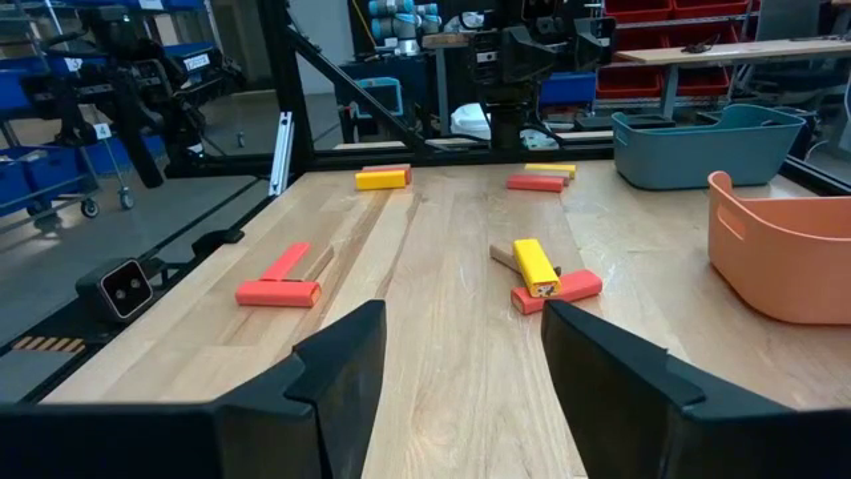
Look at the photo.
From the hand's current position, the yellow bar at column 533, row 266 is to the right.
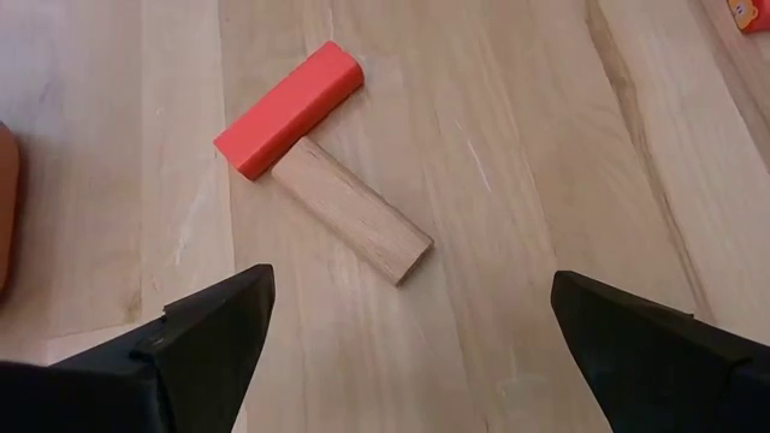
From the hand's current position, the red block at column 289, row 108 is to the left.
